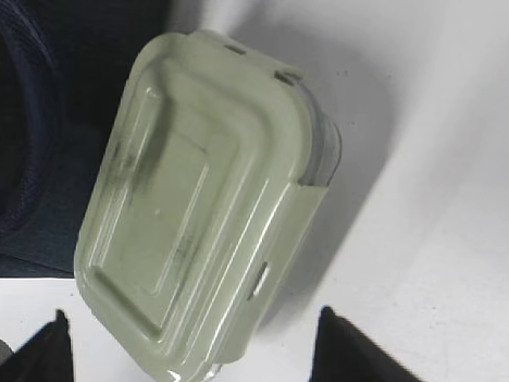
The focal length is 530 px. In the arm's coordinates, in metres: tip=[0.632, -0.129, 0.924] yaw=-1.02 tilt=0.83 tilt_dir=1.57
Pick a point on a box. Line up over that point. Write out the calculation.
Box: pixel (195, 208)
Spot straight below the gripper: (408, 295)
Error right in the image ≈ -0.065 m
Error up in the image ≈ 0.036 m
Image right, in the arm's axes = (cos(yaw), sin(yaw)) = (cos(-1.02), sin(-1.02)) = (0.523, -0.852)
Image up, in the arm's axes = (-sin(yaw), cos(yaw)) = (0.852, 0.523)
Move = error right × image right + error up × image up = -0.065 × (0.523, -0.852) + 0.036 × (0.852, 0.523) = (-0.003, 0.074) m
New position = tip + move = (0.632, -0.129) + (-0.003, 0.074) = (0.629, -0.055) m
Distance to move = √((-0.003)² + 0.074²) = 0.074 m
Lined up before moving (within 0.02 m)? 0.074 ≥ 0.02, so no
